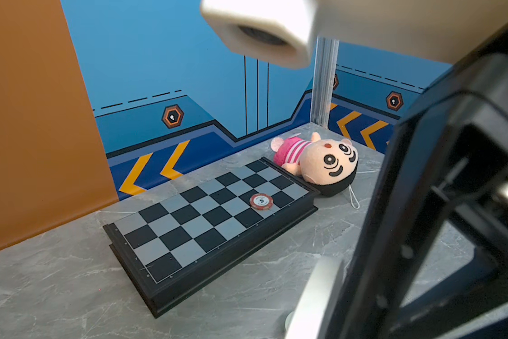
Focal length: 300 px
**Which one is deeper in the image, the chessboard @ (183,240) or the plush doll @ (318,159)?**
the plush doll

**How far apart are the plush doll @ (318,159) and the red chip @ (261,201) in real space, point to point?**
~13.3 centimeters

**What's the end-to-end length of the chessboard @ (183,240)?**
~31.3 centimeters

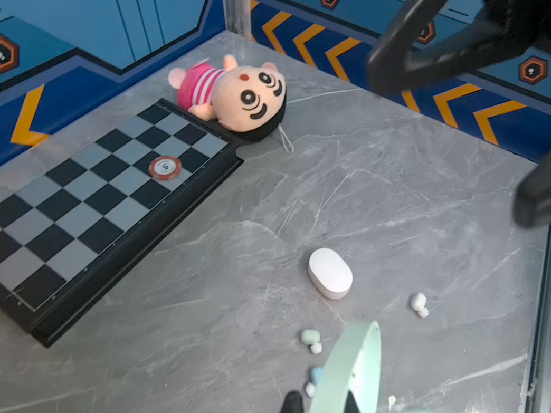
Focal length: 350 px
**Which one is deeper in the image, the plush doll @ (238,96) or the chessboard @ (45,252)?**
the plush doll

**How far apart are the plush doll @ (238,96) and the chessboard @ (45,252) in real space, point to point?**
~29.3 centimeters

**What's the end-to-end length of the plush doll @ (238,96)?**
~18.5 centimeters

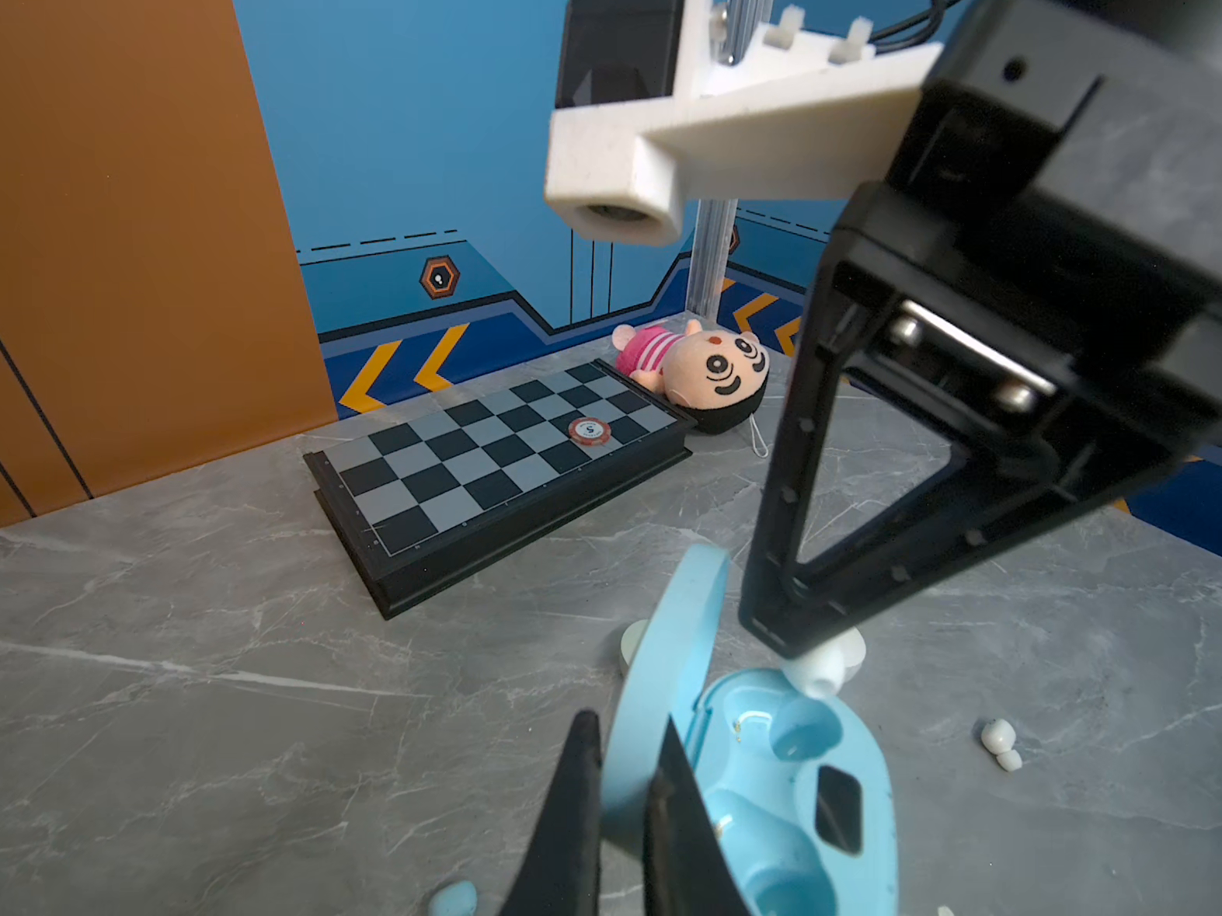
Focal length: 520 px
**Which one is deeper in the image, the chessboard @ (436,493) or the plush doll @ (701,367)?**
the plush doll

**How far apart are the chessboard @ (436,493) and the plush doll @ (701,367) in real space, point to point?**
~28.0 centimeters

